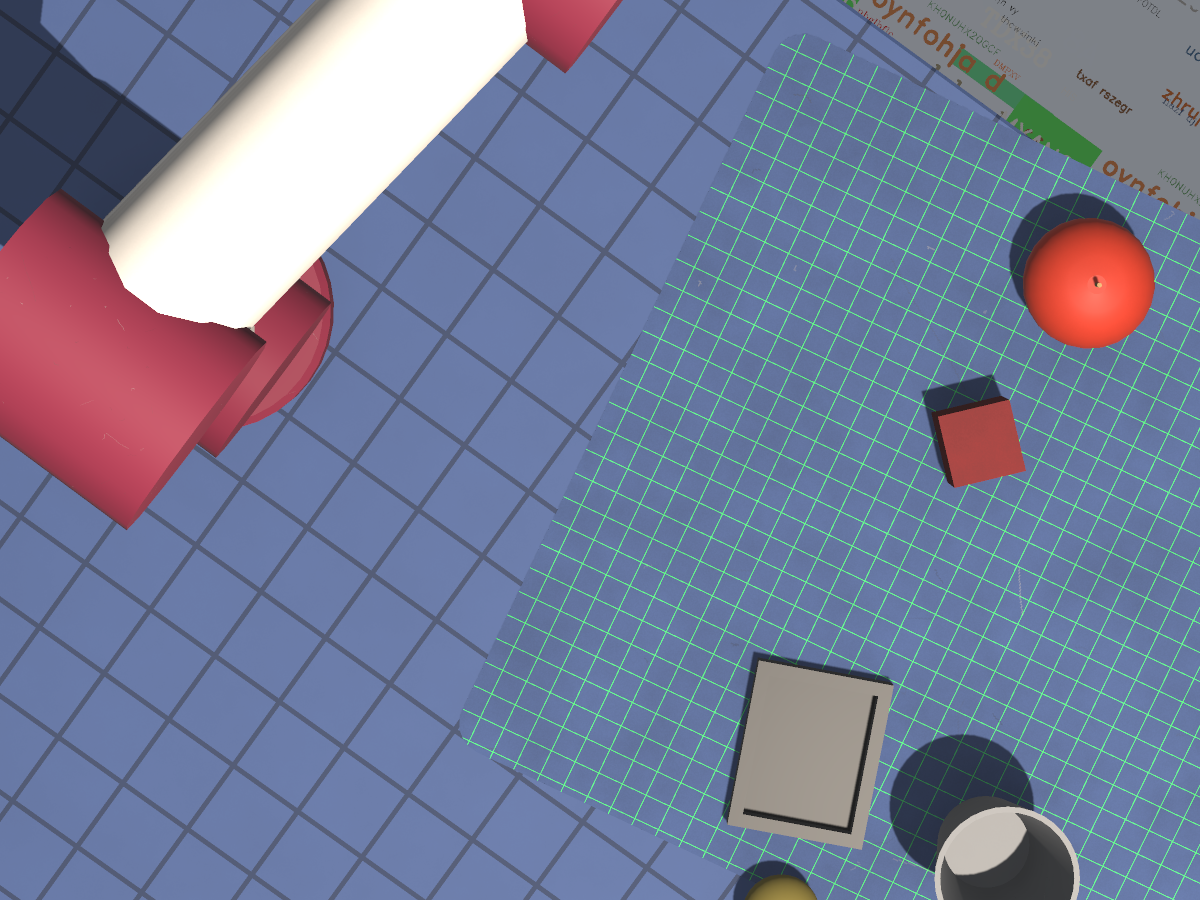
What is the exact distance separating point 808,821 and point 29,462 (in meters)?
0.47

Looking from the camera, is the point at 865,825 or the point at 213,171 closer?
the point at 213,171

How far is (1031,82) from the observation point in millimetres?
2909

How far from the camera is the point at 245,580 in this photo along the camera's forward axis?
6.849 feet

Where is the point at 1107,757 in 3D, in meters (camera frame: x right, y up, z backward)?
(0.281, -0.170, -2.097)

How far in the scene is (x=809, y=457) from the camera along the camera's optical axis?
208.4cm

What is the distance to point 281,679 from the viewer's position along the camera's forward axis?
2.09 meters

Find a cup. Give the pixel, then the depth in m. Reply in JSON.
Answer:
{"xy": [1003, 854], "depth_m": 2.096}

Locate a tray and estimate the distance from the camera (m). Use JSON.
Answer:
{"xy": [809, 753], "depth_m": 2.092}

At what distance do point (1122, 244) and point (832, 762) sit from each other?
32.8 cm

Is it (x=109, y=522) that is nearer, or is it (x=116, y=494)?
(x=116, y=494)

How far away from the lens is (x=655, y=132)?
6.798 feet

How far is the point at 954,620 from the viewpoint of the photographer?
82.32 inches

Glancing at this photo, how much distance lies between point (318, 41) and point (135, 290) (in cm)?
12.9

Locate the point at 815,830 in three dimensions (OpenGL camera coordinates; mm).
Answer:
(119, -209, -2084)

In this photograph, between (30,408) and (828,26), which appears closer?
(30,408)

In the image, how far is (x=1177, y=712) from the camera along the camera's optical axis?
2.10 metres

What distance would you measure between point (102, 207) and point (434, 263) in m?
0.18

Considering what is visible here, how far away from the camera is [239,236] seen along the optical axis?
156.6 cm
